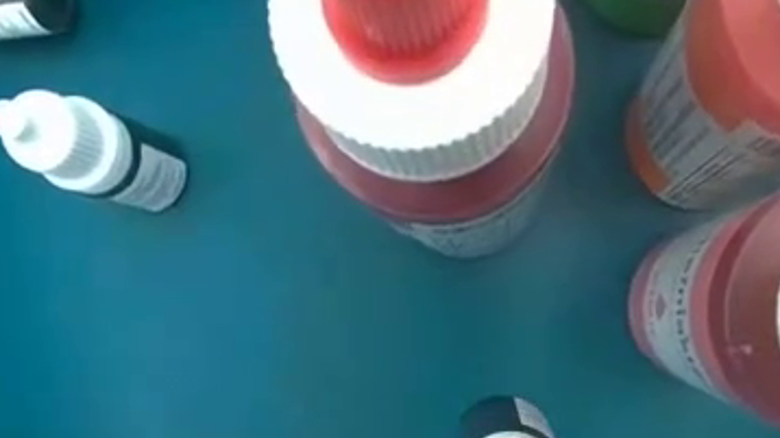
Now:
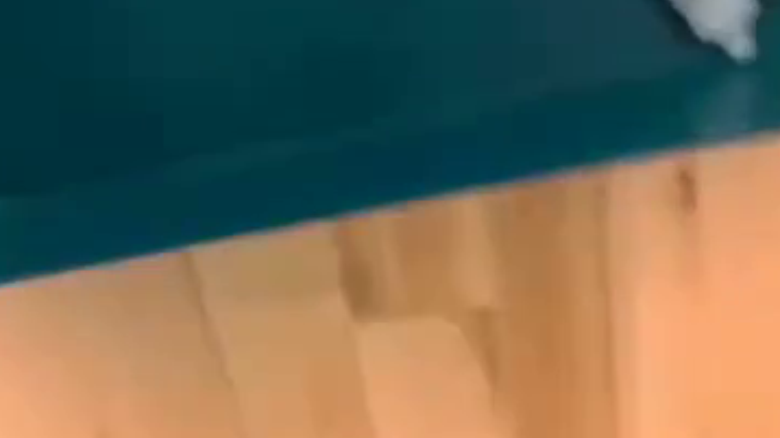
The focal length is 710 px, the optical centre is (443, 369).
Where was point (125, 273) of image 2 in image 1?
out of view
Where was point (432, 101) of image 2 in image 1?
out of view
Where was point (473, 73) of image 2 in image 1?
out of view
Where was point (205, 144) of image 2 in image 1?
out of view
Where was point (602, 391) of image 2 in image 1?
out of view
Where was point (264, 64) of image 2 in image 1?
out of view
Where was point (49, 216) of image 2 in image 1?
out of view
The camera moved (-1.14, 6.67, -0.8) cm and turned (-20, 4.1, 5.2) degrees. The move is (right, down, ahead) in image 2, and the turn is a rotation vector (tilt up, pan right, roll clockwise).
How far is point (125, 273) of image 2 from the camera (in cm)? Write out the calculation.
Match in image 1: out of view, so can't triangulate
Estimated depth ≈ 21.4 cm
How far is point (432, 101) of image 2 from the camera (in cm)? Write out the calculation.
Match in image 1: out of view, so can't triangulate
Estimated depth ≈ 19.1 cm
